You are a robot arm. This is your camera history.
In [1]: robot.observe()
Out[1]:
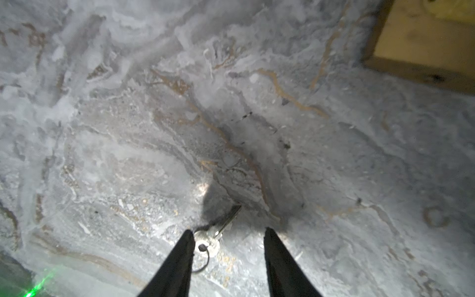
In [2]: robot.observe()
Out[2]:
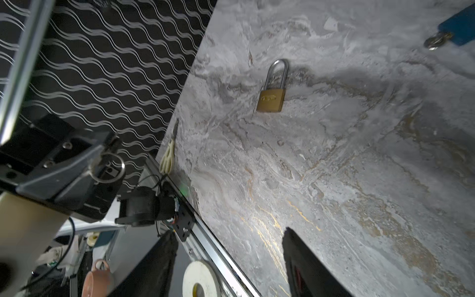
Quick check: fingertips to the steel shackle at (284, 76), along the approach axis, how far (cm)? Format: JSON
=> {"answer_cm": 31.4}
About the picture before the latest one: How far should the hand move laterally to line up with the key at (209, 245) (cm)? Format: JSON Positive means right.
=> {"right_cm": -1.2}
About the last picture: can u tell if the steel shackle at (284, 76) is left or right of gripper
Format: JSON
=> {"answer": "right"}
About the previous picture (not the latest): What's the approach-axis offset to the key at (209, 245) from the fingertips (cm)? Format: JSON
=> {"answer_cm": 1.0}
